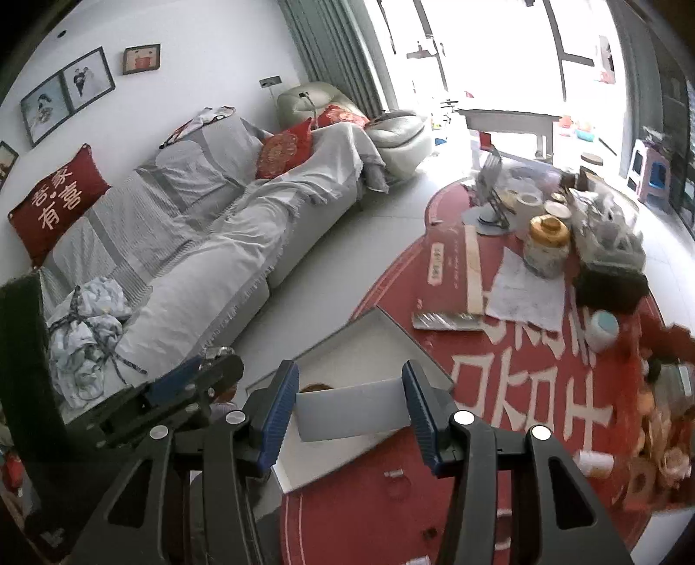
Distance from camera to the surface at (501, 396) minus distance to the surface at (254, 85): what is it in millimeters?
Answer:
-1273 mm
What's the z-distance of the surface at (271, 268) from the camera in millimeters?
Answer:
1074 mm
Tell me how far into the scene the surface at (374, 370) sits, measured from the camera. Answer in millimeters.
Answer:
426 mm
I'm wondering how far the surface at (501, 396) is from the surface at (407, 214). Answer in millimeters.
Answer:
1428 mm
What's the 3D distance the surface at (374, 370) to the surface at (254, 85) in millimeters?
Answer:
2366 mm
